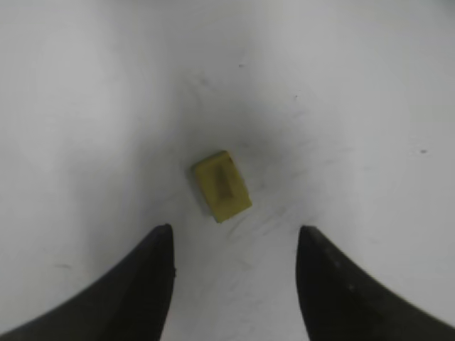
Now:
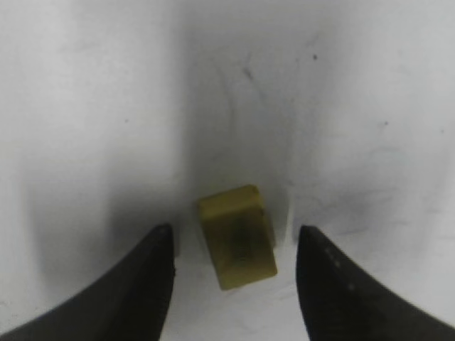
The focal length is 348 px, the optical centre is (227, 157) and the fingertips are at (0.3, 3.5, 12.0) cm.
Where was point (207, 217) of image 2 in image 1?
[198, 172]
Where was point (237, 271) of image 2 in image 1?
[225, 207]
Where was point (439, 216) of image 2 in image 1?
[349, 153]
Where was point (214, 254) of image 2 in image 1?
[207, 197]
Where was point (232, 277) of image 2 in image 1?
[222, 211]
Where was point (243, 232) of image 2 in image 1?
[222, 177]
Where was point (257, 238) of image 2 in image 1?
[232, 180]
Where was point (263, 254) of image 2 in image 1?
[239, 191]
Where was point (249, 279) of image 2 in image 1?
[234, 211]
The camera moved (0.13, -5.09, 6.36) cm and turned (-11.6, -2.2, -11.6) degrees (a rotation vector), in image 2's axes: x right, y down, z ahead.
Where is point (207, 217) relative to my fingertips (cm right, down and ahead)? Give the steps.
In image 1: (198, 172)
Lens distortion: small
With the camera's turn undone = (198, 172) rotated by (11.6, 2.2, 11.6) degrees = (216, 97)
Shift in y = 97 - 217 = -120 px
Pixels from centre = 97 - 157 = -60 px
Depth = (focal length · move down - pixels from centre · move ahead) / shift = (348 · (-5.09) - (-60) · 6.36) / (-120) = (-1771.32 - (-381.6)) / (-120) = -1389.72 / (-120) = 11.6 cm
Right of the camera = (x - centre x) · depth / focal length = (207 - 227) · 11.6 / 348 = -0.7 cm
Down from the camera = (y - centre y) · depth / focal length = (217 - 157) · 11.6 / 348 = 2.0 cm
From the fingertips = (right, down, depth) - fingertips = (-0.7, 2.0, 11.6) - (0.3, 3.5, 12.0) = (-1.0, -1.5, -0.4) cm
Between the fingers? maybe
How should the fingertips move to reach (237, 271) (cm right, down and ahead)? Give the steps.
In image 1: (225, 207)
Lens distortion: small
With the camera's turn undone = (225, 207) rotated by (11.6, 2.2, 11.6) degrees = (235, 137)
Shift in y = 137 - 271 = -134 px
Pixels from centre = 137 - 157 = -20 px
Depth = (focal length · move down - pixels from centre · move ahead) / shift = (348 · (-5.09) - (-20) · 6.36) / (-134) = (-1771.32 - (-127.2)) / (-134) = -1644.12 / (-134) = 12.3 cm
Right of the camera = (x - centre x) · depth / focal length = (237 - 227) · 12.3 / 348 = 0.4 cm
Down from the camera = (y - centre y) · depth / focal length = (271 - 157) · 12.3 / 348 = 4.0 cm
From the fingertips = (right, down, depth) - fingertips = (0.4, 4.0, 12.3) - (0.3, 3.5, 12.0) = (0.1, 0.5, 0.3) cm
Between the fingers? yes
